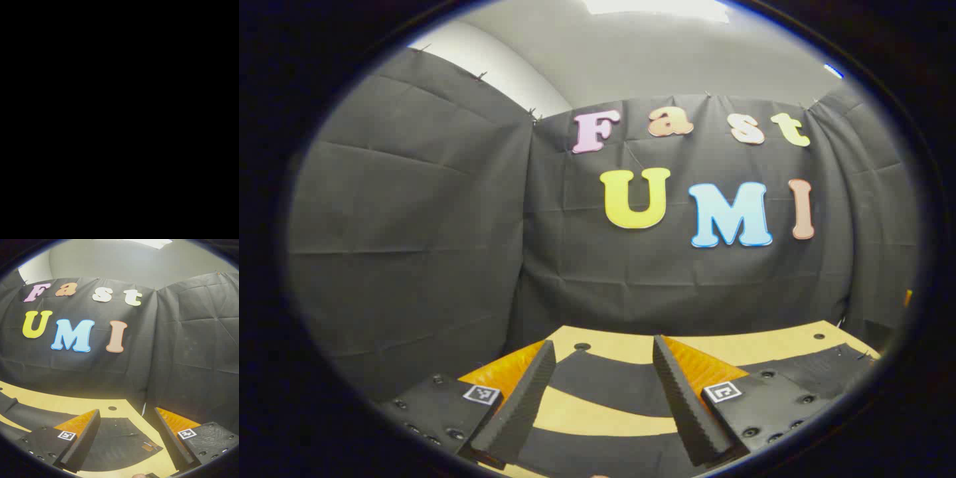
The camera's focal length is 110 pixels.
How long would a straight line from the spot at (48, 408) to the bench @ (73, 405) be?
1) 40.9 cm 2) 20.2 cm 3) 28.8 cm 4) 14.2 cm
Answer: 4
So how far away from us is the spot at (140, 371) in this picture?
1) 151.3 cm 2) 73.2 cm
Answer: 2
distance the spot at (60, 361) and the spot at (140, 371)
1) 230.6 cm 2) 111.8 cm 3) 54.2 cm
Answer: 3
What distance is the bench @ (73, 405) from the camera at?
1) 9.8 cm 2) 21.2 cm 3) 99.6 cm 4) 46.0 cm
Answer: 4
